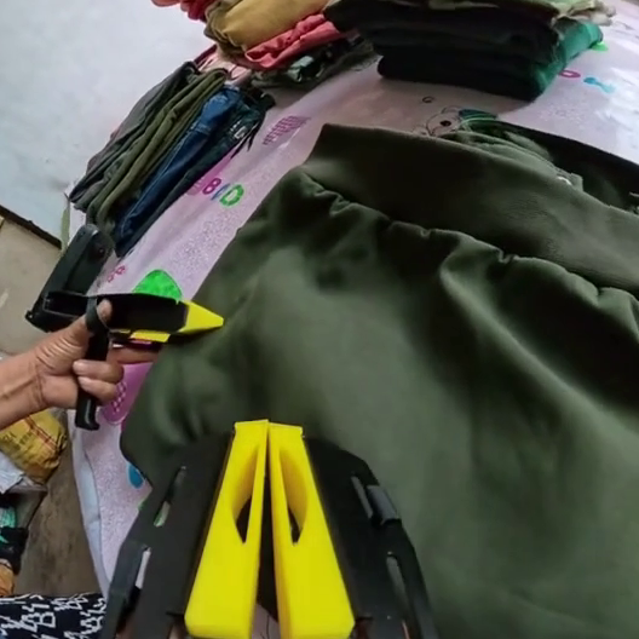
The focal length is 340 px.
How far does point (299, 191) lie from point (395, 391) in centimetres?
19.7

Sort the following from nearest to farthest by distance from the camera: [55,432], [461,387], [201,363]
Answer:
[461,387], [201,363], [55,432]

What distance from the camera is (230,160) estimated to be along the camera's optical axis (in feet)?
2.122

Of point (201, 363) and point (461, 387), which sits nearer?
point (461, 387)

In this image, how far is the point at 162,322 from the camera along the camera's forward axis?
0.867 ft

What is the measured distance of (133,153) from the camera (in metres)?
0.589

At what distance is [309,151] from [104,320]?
0.407 meters

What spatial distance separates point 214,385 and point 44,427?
2552mm

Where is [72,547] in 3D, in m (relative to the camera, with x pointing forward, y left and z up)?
(1.383, 1.531, -1.323)

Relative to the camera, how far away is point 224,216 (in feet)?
1.689

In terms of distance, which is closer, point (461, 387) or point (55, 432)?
point (461, 387)

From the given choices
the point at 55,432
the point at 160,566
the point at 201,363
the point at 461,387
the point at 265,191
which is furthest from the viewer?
the point at 55,432

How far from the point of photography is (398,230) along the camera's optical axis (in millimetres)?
265

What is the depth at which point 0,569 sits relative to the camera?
1.502 m

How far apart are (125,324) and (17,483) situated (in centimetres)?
287.0

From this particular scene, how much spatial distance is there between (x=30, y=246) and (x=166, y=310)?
2.192 m

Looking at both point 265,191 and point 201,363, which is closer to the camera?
point 201,363

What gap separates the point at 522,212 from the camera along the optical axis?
215mm

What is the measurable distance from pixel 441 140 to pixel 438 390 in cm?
18.6

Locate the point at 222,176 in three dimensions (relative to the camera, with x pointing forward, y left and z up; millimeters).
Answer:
(627, 174, 283)

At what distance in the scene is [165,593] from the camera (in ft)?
0.150

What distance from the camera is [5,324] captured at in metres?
1.709

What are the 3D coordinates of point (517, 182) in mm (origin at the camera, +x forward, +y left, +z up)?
(217, -138, 103)
